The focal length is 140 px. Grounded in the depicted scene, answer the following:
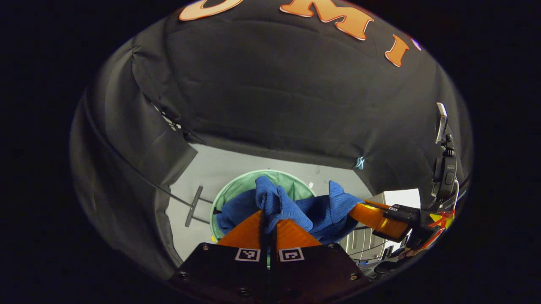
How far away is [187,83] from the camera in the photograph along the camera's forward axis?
0.515ft

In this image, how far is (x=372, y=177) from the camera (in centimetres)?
29.8

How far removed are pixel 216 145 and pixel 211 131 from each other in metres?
0.042

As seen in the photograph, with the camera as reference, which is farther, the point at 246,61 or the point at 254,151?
the point at 254,151

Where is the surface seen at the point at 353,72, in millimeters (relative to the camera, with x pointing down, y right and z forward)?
(-138, 124, 136)

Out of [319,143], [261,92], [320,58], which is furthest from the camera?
[319,143]

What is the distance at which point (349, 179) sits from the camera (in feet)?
1.057

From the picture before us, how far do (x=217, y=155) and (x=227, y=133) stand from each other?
0.065m

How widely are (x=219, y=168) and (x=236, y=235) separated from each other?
203 mm

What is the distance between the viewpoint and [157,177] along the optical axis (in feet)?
0.640

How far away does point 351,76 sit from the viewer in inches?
5.60

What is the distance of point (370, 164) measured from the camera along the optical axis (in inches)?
11.68

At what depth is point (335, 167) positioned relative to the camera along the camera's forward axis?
0.333 m

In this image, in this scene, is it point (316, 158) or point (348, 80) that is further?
point (316, 158)

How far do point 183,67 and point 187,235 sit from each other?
1.113 ft

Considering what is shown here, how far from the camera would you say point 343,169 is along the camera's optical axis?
334mm

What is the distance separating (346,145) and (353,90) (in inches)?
5.75

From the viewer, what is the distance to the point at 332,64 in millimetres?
132

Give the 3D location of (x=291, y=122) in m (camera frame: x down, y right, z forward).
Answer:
(-0.063, 0.037, 0.225)

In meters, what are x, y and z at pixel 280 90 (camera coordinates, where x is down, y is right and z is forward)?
(-0.106, 0.015, 0.176)

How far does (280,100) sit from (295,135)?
86 mm

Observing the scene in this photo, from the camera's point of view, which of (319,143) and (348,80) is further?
(319,143)

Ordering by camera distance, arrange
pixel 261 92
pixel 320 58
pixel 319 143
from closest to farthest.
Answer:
pixel 320 58, pixel 261 92, pixel 319 143
